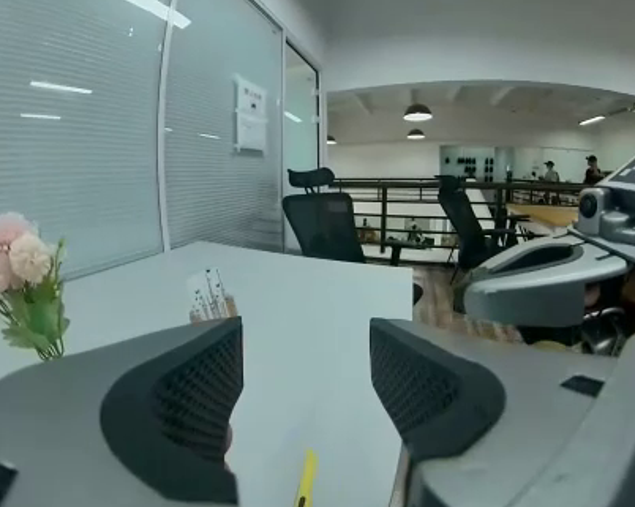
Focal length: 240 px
In this photo, of the spot at (239, 71) and the spot at (166, 239), the more distant one is the spot at (239, 71).
Measured from the camera, the spot at (212, 381) is three inches away.
Relative to the camera, the spot at (277, 54) is deeper than the spot at (509, 258) by fifty-two inches.
A string stretched from the spot at (509, 258) to the spot at (277, 54) would measure eighty-four inches.
Measured point to point, the spot at (259, 240) and the spot at (239, 71) are forty-six inches apart.
Of the spot at (220, 329) and the spot at (259, 240), the shallower in depth is the spot at (220, 329).
